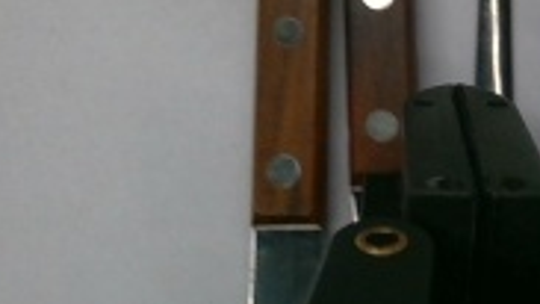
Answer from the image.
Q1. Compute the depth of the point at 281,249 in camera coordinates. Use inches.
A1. Roughly 4.7 in from the viewpoint.

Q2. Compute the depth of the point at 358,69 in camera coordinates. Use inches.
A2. Roughly 4.8 in from the viewpoint.

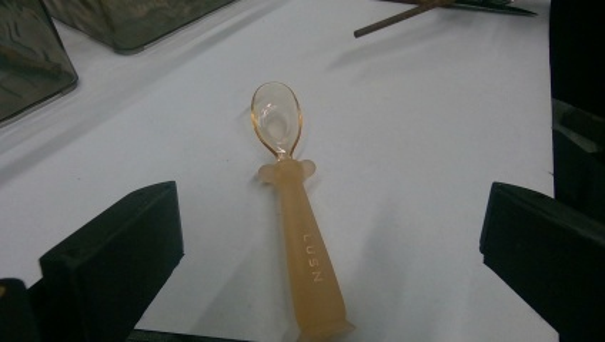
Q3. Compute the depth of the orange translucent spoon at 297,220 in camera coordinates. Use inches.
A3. Roughly 5.0 in from the viewpoint.

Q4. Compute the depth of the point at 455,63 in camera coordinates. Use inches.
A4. Roughly 10.2 in from the viewpoint.

